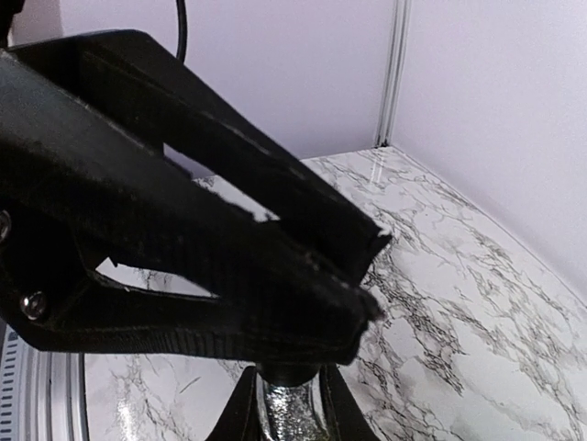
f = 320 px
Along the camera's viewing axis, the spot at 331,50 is 64.0 cm out.
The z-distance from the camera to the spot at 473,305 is 37.5 cm.
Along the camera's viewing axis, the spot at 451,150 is 63.1 cm out.
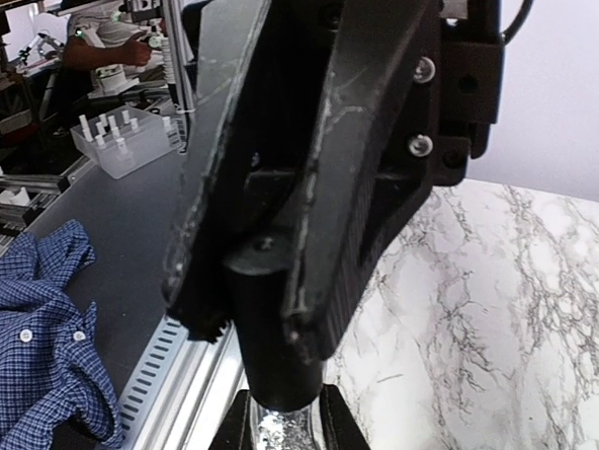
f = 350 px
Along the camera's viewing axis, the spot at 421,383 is 30.5 cm out.
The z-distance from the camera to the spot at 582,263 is 41.9 cm.
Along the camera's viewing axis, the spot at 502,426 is 25.9 cm out.
